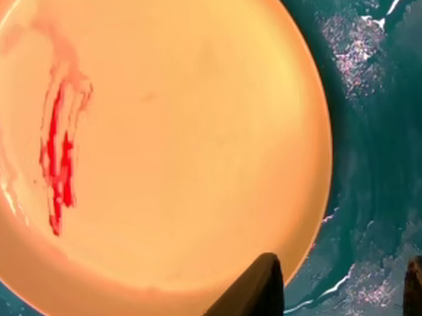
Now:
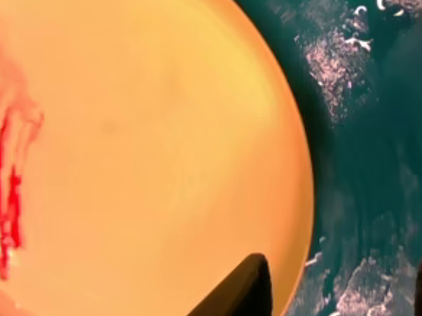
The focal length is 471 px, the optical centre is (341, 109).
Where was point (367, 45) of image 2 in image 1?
[379, 22]
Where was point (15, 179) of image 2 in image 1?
[67, 144]
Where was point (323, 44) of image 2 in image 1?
[339, 19]
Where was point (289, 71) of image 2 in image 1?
[312, 45]
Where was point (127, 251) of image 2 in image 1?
[166, 208]
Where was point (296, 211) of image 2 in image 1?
[317, 167]
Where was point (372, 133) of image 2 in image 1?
[383, 98]
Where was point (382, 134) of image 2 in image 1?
[392, 99]
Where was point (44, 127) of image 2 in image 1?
[92, 97]
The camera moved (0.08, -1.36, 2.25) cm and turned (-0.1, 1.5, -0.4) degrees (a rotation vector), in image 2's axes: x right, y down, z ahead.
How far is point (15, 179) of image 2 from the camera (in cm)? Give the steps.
Same point in image 1: (67, 144)
Lens distortion: too large to triangulate
Depth by eye ~ 19.2 cm
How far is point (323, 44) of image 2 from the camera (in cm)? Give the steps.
Same point in image 1: (339, 19)
Lens distortion: small
Corrected for the turn = (339, 19) rotated by (0.1, -1.5, 0.4) degrees = (327, 18)
Disparity in y = 18 - 44 = -26 px
Pixels from centre = 18 - 109 = -91 px
Depth = (focal length * move down - pixels from centre * move ahead) / disparity = (471 * (-1.36) - (-91) * 2.25) / (-26) = (-640.56 - (-204.75)) / (-26) = -435.81 / (-26) = 16.8 cm
